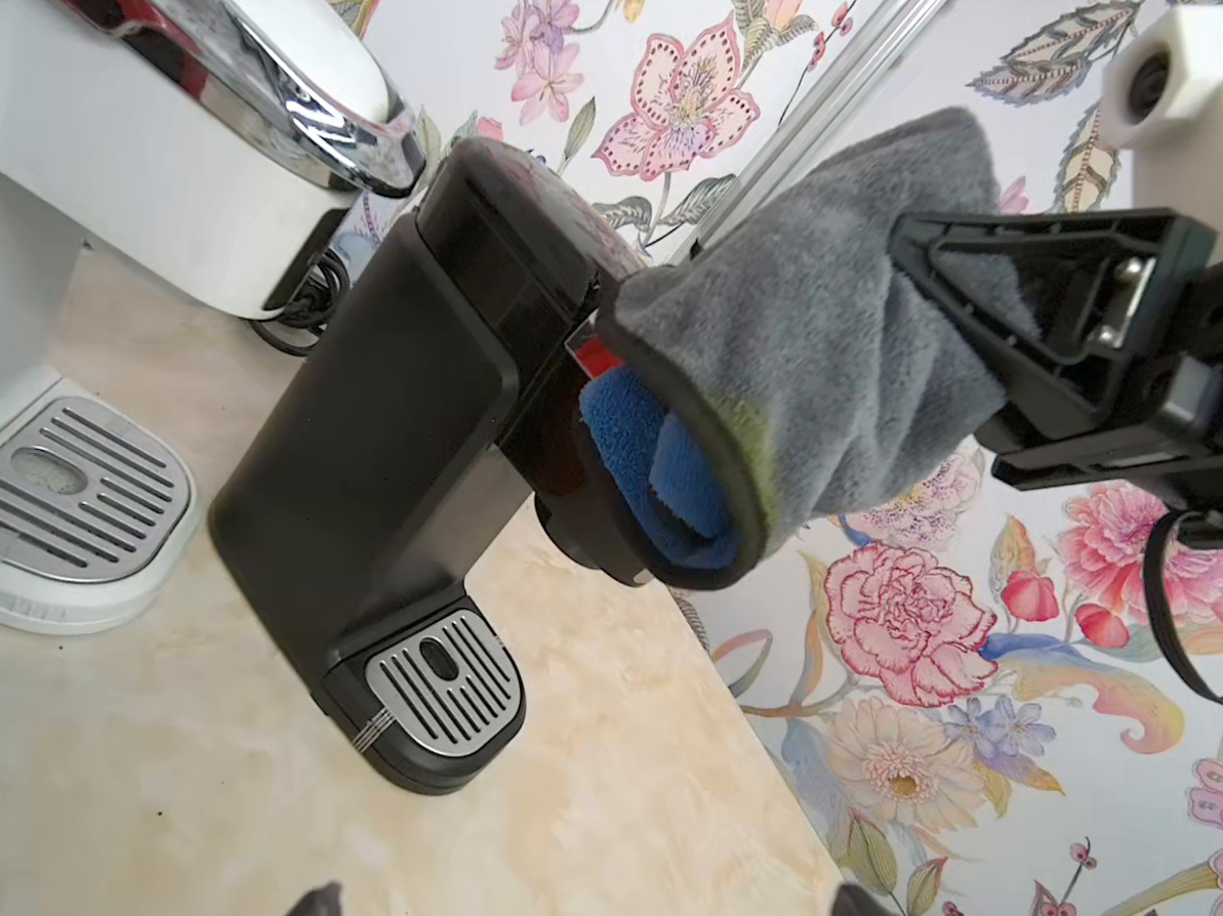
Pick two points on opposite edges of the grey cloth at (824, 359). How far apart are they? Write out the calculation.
Physical span ≈ 9.6 cm
Edges: (750, 217), (896, 496)
Span in pixels = √((896 − 750)² + (496 − 217)²) = 315 px
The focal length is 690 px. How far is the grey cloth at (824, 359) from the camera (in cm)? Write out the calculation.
Distance from the camera = focal length × physical span ÷ span in pixels = 690 × 9.6 ÷ 315 = 21.0 cm
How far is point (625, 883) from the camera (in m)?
0.415
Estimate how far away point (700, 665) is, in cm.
65.2
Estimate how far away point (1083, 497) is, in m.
0.574
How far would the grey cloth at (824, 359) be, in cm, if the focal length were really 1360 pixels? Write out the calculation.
Distance from the camera = focal length × physical span ÷ span in pixels = 1360 × 9.6 ÷ 315 = 41.4 cm
